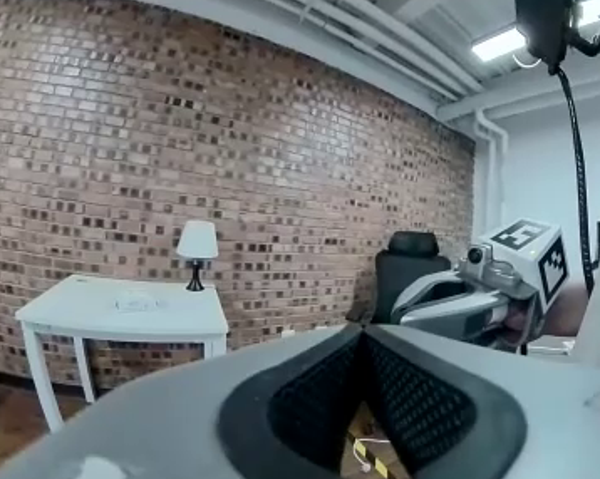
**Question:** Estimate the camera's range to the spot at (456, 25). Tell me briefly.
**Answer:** The camera sees the spot at (456, 25) at a depth of 1381 mm.

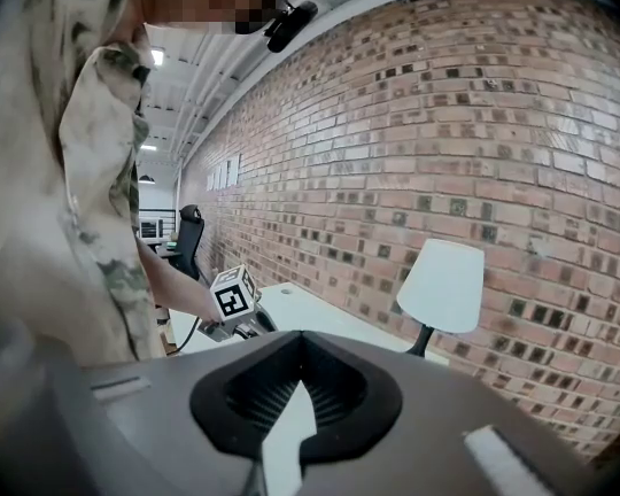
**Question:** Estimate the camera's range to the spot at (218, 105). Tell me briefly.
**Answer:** The camera sees the spot at (218, 105) at a depth of 2032 mm.

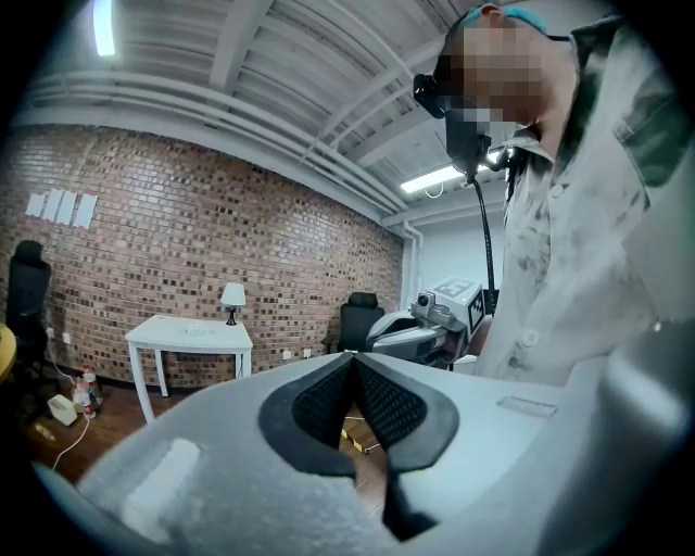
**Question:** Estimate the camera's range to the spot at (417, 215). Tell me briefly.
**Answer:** The camera sees the spot at (417, 215) at a depth of 2291 mm.

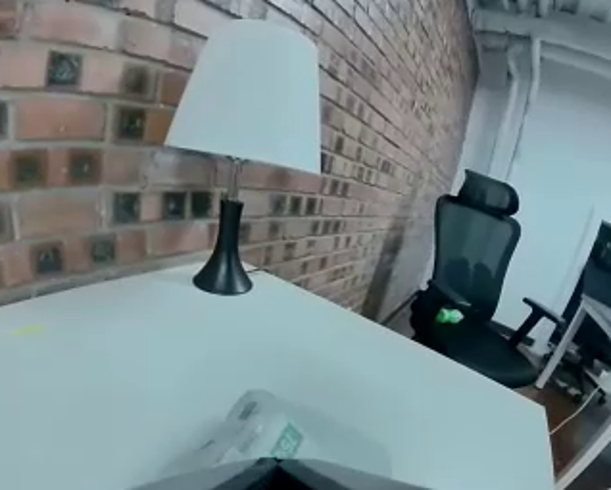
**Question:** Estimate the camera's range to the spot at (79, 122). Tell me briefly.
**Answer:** The camera sees the spot at (79, 122) at a depth of 300 mm.

